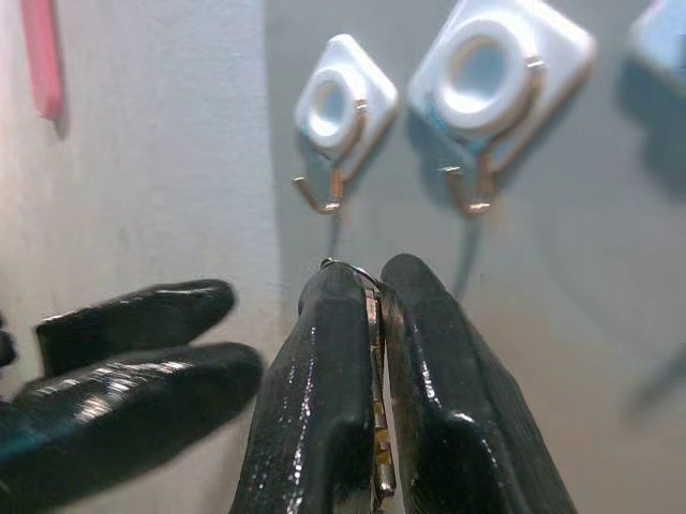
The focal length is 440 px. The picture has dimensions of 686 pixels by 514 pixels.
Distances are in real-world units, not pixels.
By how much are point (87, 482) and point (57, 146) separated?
527mm

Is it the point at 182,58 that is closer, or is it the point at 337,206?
the point at 337,206

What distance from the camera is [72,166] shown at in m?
0.483

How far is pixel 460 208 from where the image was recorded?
137 mm

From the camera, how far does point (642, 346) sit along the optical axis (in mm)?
102

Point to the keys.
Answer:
[375, 353]

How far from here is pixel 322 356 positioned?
6.4 cm

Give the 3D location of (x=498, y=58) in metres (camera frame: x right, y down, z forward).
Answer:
(0.042, -0.053, 0.116)

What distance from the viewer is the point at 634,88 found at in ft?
0.326

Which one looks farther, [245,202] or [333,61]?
[245,202]

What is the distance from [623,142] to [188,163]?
23.9 centimetres

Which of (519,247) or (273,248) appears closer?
(519,247)

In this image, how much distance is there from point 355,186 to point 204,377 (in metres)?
0.095

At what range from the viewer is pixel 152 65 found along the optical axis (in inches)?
11.78

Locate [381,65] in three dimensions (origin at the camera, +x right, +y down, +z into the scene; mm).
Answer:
(14, -68, 157)

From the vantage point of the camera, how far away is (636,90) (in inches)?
3.90

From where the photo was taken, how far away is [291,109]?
0.633 ft

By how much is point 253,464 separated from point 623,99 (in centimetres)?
10.9
